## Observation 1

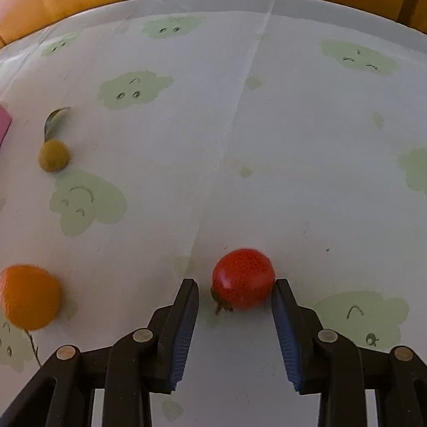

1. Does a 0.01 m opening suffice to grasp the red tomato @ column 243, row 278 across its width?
Nope.
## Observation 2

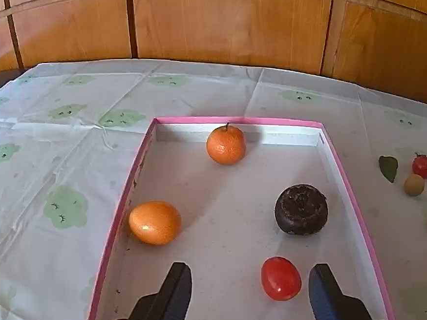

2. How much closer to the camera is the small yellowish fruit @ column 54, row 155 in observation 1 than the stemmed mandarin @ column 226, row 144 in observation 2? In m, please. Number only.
0.133
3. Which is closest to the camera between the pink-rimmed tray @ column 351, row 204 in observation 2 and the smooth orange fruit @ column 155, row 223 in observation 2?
smooth orange fruit
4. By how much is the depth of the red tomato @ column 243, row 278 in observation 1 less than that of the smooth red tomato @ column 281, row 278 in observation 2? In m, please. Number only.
0.081
